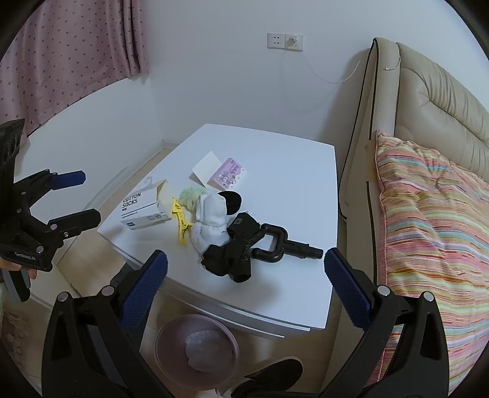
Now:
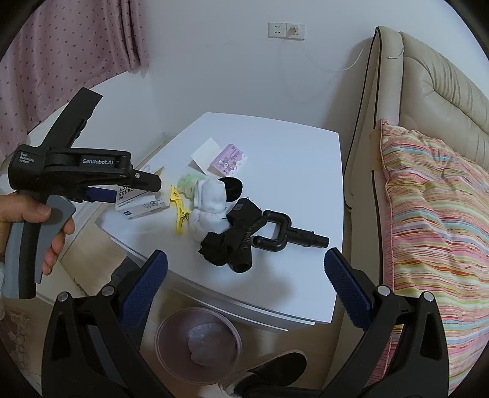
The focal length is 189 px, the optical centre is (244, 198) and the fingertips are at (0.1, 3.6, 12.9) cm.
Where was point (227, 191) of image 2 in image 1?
[227, 205]
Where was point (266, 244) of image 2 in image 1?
[264, 256]
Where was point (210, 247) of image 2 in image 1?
[212, 259]
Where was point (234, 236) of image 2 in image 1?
[235, 248]
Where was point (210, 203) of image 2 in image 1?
[212, 216]
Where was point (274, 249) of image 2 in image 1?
[272, 260]
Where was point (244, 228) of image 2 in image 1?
[244, 241]
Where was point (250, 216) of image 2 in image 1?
[249, 230]
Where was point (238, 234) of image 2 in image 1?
[239, 247]
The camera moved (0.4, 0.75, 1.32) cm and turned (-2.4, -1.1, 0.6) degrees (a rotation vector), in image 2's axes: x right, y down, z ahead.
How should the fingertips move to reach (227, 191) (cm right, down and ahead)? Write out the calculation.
Same point in image 1: (227, 205)
Lens distortion: small
With the camera's turn undone = (227, 205) rotated by (2.4, 1.1, -0.6) degrees = (231, 197)
Disparity in y = 197 - 191 = 6 px, too small to triangulate
Depth: about 24.4 cm
Right of the camera = (x - centre x) * depth / focal length = (227 - 244) * 24.4 / 189 = -2.2 cm
Down from the camera = (y - centre y) * depth / focal length = (191 - 198) * 24.4 / 189 = -0.9 cm
Offset = (right, down, depth) - fingertips = (-2.2, -0.9, 24.4) - (0.1, 3.6, 12.9) = (-2.3, -4.5, 11.5) cm
If I closed now, would that point be between the fingertips? no
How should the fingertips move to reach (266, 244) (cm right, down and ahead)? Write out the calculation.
Same point in image 1: (264, 256)
Lens distortion: small
With the camera's turn undone = (264, 256) rotated by (2.4, 1.1, -0.6) degrees = (268, 247)
Disparity in y = 247 - 244 = 3 px, too small to triangulate
Depth: about 19.5 cm
Right of the camera: about 2.3 cm
Down from the camera: about 4.9 cm
Offset = (right, down, depth) - fingertips = (2.3, 4.9, 19.5) - (0.1, 3.6, 12.9) = (2.2, 1.3, 6.6) cm
If I closed now, would that point be between the fingertips? no
